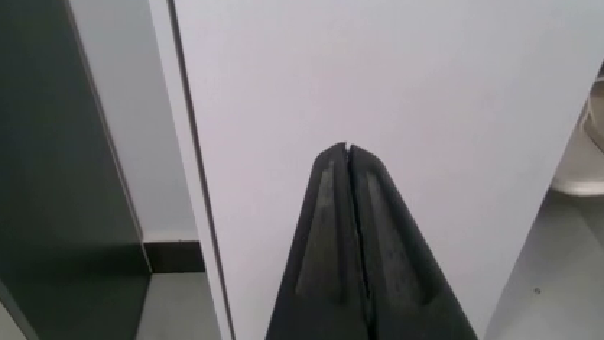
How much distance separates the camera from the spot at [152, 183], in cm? Approximately 69.3 cm
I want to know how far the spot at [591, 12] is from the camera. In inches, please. Approximately 10.4 in
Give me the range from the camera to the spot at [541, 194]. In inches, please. Approximately 13.7 in
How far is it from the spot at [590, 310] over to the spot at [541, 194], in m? Approximately 0.334 m
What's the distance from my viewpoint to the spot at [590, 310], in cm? Approximately 58.2 cm
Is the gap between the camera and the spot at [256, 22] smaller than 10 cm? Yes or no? No
